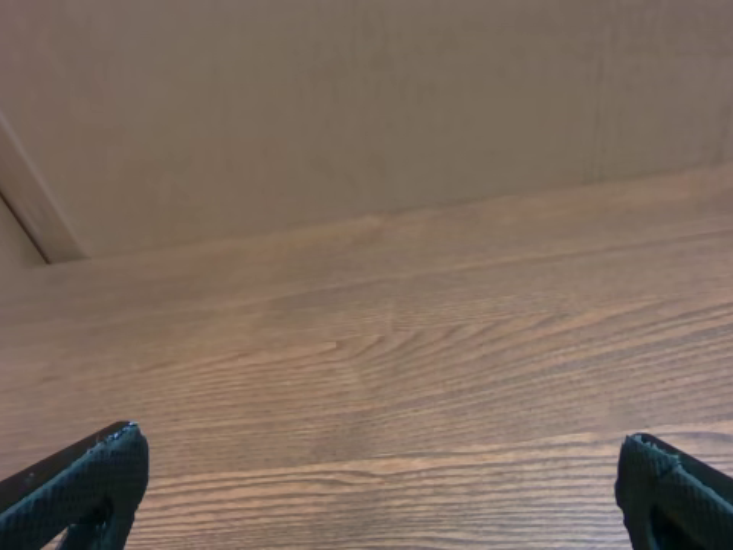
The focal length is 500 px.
At what distance from the camera does the spot at (x=657, y=283) appear? 391 millimetres
i need the depth for the spot at (x=28, y=119) 574 millimetres
Looking at this photo, what's the depth of the spot at (x=724, y=55)? 499 millimetres
What distance is the spot at (x=185, y=187) from the camera at? 614 millimetres
Please report the distance between the lens and the spot at (x=684, y=397). 290 millimetres
What distance separates the spot at (x=185, y=187) from the spot at (x=28, y=119)? 181 millimetres
Is the spot at (x=171, y=177) in front of the spot at (x=532, y=55), as seen from the camera? nope
